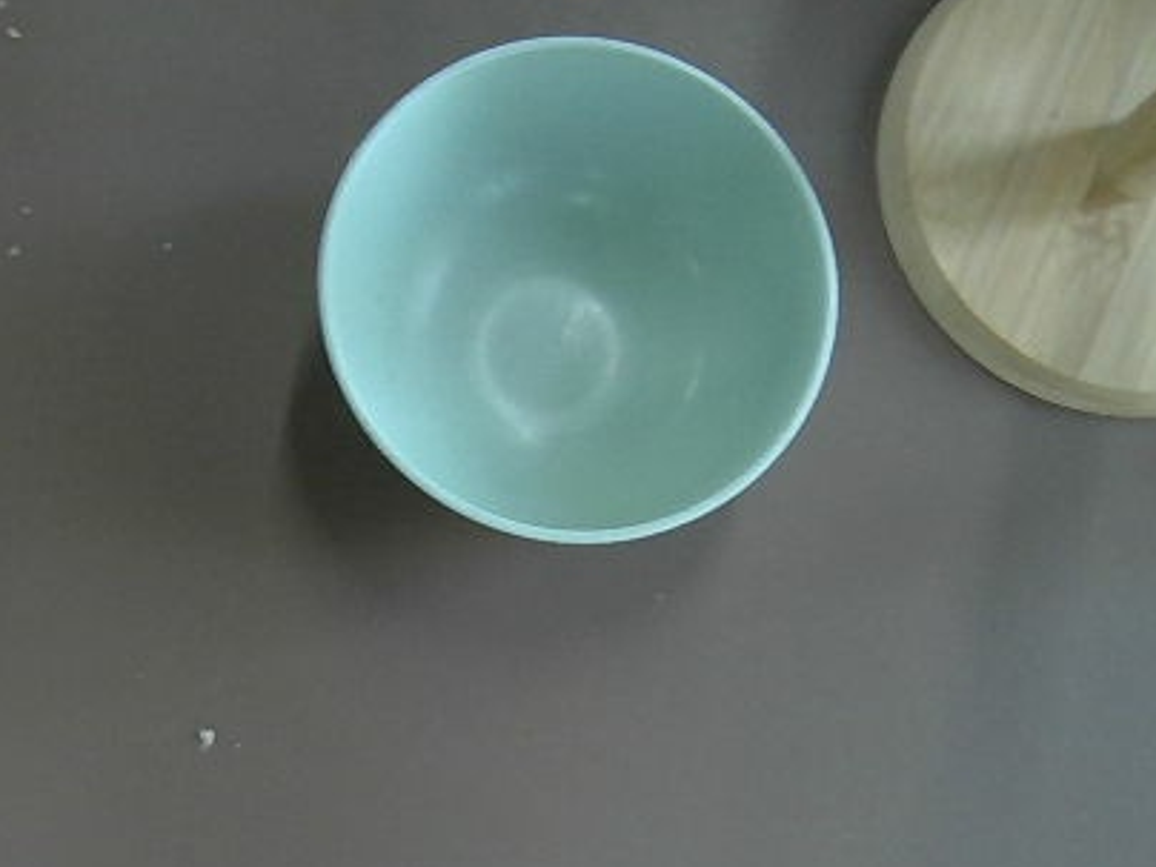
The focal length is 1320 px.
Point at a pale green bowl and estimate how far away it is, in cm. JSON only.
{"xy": [579, 267], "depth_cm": 38.5}
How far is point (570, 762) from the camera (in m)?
0.387
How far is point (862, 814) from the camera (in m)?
0.387
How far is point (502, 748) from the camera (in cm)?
38.7
